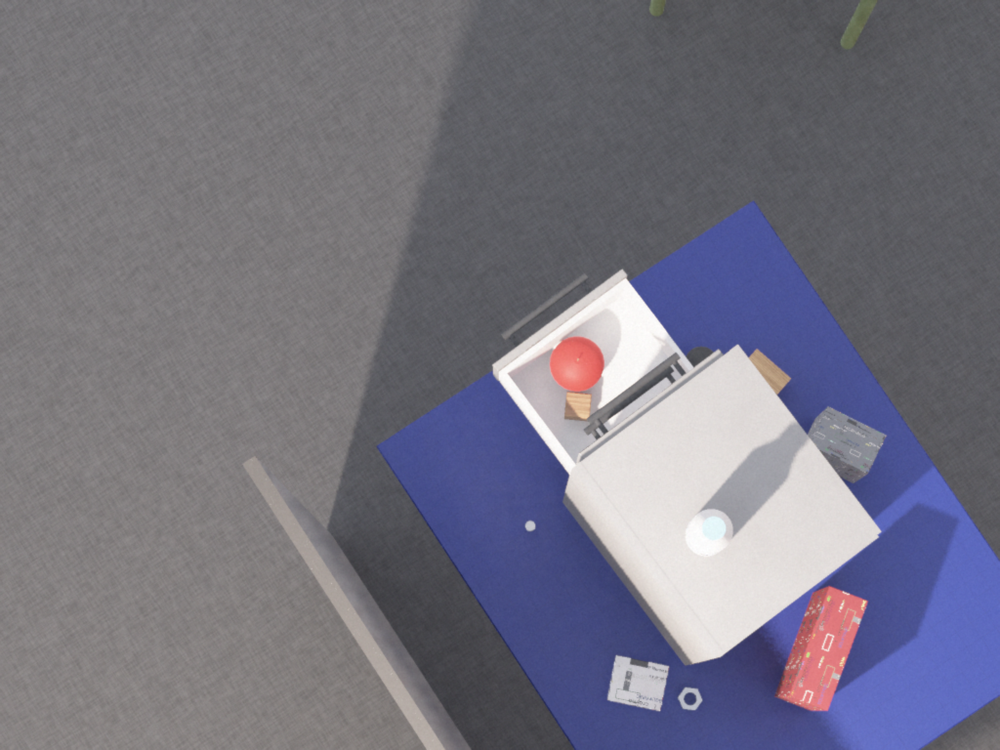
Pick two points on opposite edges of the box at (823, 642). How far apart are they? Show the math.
Physical size ≈ 17.7 cm
Opposite edges: (800, 705), (842, 591)
Apparent size = √((842 − 800)² + (705 − 591)²) = 121 px
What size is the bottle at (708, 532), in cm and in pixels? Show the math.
Physical size ≈ 6.3 cm
Opposite edges: (692, 549), (726, 515)
Apparent size = √((726 − 692)² + (549 − 515)²) = 48 px
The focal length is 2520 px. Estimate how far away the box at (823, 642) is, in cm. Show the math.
Depth = focal length × physical size / apparent size = 2520 × 17.7 / 121 = 368.6 cm
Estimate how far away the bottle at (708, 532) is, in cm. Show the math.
Depth = focal length × physical size / apparent size = 2520 × 6.3 / 48 = 330.8 cm
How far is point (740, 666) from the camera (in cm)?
385.6
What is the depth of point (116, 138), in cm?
491.6
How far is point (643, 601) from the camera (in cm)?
375.9
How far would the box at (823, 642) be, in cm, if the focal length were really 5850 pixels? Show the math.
Depth = focal length × physical size / apparent size = 5850 × 17.7 / 121 = 855.7 cm
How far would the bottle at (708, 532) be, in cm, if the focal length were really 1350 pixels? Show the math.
Depth = focal length × physical size / apparent size = 1350 × 6.3 / 48 = 177.2 cm
